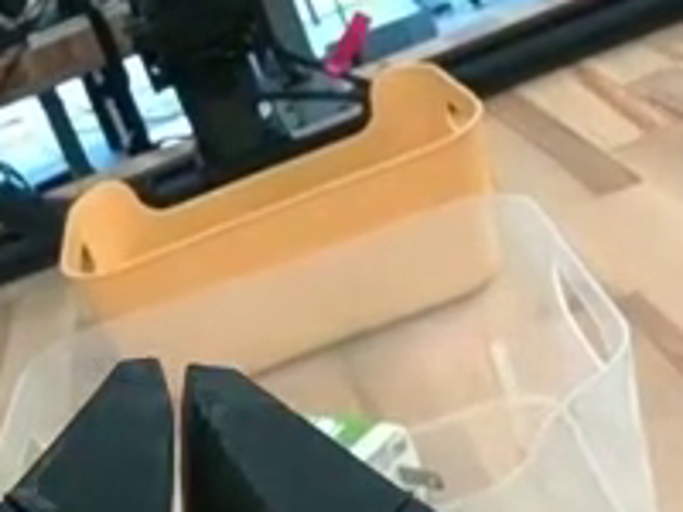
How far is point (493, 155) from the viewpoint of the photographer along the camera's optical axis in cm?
66.8

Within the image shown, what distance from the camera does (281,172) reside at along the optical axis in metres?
0.60

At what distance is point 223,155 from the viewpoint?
686 mm

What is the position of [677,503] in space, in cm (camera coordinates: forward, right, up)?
(37.1, 9.9, -7.5)

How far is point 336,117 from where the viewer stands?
2.413 feet

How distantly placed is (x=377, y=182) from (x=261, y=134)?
0.22m

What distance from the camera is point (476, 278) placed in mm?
523

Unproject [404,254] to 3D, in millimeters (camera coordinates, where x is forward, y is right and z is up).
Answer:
(505, 25, 1)

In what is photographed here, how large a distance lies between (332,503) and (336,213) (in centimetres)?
40.7

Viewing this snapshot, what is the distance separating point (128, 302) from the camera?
490mm

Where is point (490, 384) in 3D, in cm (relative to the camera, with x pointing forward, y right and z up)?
(45.8, 5.5, -5.0)

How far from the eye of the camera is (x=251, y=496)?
0.08m

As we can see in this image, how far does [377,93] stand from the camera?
61.0 cm

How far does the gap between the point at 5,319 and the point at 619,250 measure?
0.38 metres

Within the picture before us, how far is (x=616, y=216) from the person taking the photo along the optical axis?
55.4 cm
